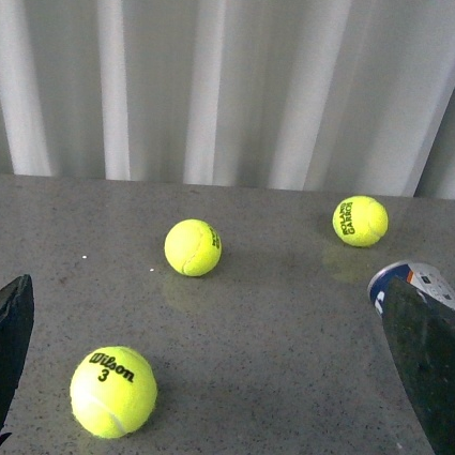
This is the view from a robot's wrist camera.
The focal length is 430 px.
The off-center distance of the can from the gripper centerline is 23cm to the right.
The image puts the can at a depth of 39cm.
